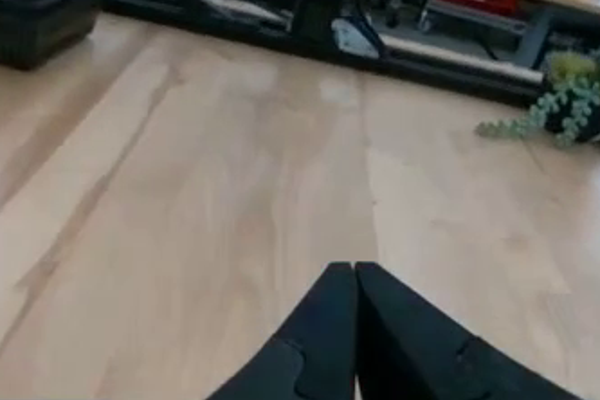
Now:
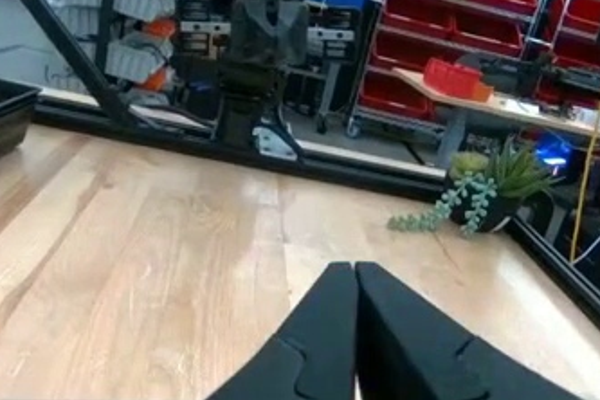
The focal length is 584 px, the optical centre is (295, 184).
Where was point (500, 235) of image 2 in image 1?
[598, 146]
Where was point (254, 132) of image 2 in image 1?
[333, 25]
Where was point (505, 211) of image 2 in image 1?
out of view
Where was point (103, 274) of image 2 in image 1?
[180, 175]
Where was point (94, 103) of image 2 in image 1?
out of view
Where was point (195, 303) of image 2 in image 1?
[275, 210]
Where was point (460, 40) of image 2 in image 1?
out of view
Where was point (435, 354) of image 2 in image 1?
on the gripper
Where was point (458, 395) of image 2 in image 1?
on the gripper
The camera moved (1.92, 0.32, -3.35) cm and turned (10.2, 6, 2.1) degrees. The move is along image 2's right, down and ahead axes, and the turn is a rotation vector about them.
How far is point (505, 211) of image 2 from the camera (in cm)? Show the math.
Match in image 1: out of view, so can't triangulate
Estimated depth ≈ 68.3 cm
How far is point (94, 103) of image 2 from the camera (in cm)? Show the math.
Match in image 1: out of view, so can't triangulate
Estimated depth ≈ 78.3 cm
